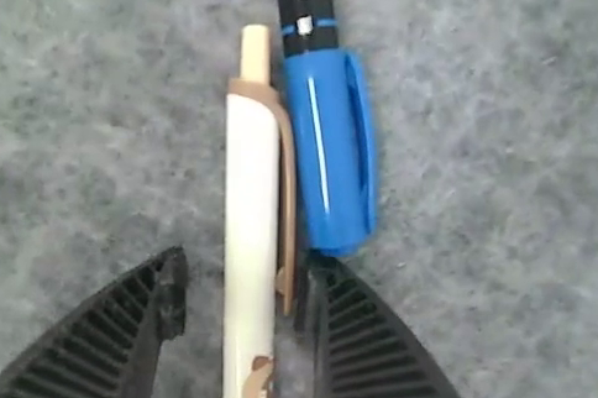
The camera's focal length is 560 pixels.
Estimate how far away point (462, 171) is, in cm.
14.3
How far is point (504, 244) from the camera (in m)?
0.144
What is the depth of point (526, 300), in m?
0.145
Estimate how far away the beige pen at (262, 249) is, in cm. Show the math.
True size ~ 1.8 cm
Edges: (223, 249), (294, 250)
Size in pixels = sqrt((294 - 223)**2 + (250 - 249)**2) = 71 px
Depth = focal length * true size / size in pixels = 560 * 1.8 / 71 = 14.2 cm
